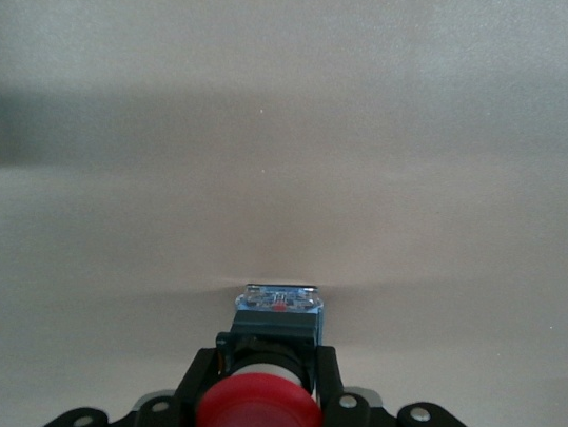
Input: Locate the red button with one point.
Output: (257, 419)
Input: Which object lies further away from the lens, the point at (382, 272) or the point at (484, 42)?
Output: point at (382, 272)
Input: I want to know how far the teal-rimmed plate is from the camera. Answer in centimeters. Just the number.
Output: not in the image
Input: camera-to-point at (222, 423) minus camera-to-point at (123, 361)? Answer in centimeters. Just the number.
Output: -8.4
